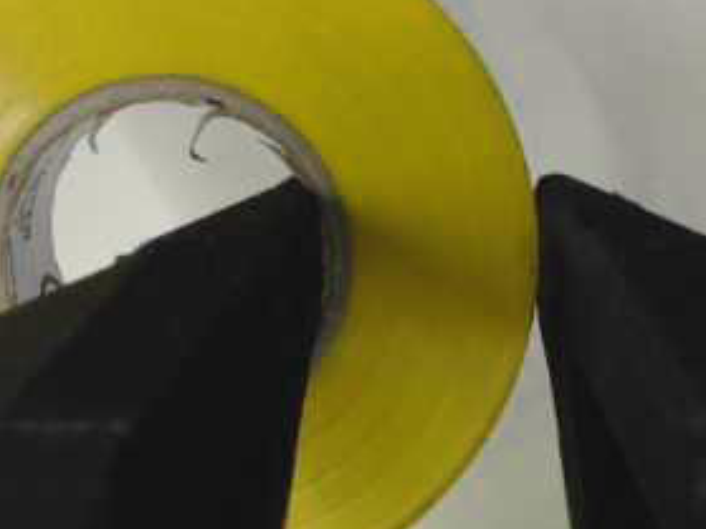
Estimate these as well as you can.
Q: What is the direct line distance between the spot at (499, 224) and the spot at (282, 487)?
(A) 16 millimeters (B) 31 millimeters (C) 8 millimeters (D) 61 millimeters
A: (B) 31 millimeters
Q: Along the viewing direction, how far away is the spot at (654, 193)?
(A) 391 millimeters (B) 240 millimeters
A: (B) 240 millimeters
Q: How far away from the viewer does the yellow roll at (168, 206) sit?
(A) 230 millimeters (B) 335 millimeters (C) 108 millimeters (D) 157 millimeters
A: (A) 230 millimeters
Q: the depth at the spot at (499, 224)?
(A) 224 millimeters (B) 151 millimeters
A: (B) 151 millimeters
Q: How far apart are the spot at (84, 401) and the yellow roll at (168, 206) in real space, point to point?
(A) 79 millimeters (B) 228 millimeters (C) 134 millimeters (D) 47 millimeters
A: (C) 134 millimeters
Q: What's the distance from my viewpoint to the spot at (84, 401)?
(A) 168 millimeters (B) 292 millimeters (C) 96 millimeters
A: (C) 96 millimeters
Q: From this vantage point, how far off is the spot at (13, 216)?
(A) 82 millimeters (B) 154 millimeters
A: (B) 154 millimeters
